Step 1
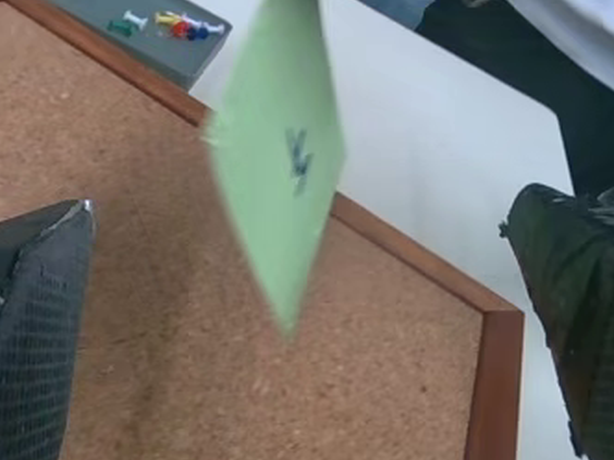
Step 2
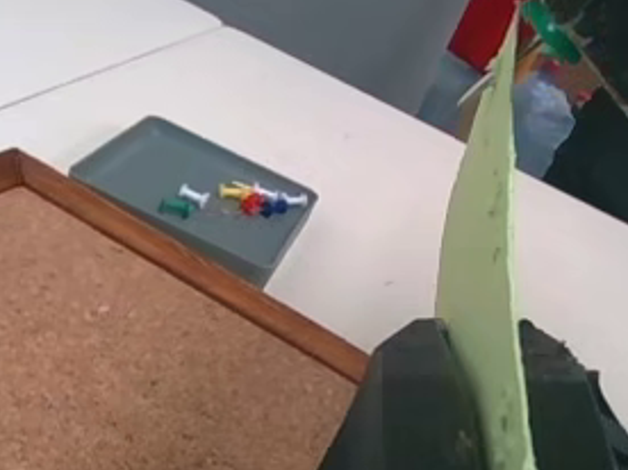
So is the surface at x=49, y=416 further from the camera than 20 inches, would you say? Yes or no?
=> no
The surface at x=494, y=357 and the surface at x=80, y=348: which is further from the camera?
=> the surface at x=80, y=348
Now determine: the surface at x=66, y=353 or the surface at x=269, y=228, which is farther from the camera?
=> the surface at x=269, y=228
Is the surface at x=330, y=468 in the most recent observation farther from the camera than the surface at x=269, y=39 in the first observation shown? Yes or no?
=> no
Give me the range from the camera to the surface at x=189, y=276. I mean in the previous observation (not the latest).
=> roughly 9.8 inches
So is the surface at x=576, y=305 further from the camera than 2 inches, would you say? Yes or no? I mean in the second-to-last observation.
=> yes
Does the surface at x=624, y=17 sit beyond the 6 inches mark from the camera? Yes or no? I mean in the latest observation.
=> no
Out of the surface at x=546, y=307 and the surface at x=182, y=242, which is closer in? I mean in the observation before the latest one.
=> the surface at x=546, y=307
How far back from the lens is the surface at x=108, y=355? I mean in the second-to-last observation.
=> roughly 8.2 inches
